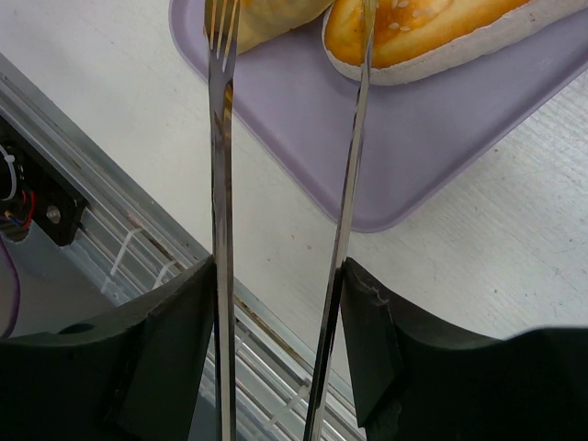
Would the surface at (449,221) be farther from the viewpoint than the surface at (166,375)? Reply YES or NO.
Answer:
YES
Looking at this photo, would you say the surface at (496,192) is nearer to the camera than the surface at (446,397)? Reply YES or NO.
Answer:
NO
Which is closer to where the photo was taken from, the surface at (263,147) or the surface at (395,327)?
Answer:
The surface at (395,327)
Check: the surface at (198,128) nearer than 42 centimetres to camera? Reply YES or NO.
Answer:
YES
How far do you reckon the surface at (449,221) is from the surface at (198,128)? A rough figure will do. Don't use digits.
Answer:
Twenty centimetres
